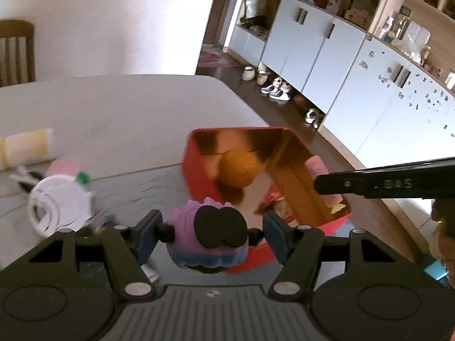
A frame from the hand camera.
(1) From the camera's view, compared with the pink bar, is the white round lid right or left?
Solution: left
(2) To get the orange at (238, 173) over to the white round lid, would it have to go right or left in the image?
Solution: left
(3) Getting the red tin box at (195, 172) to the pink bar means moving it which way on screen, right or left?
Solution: right
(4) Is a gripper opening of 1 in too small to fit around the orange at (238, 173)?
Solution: yes
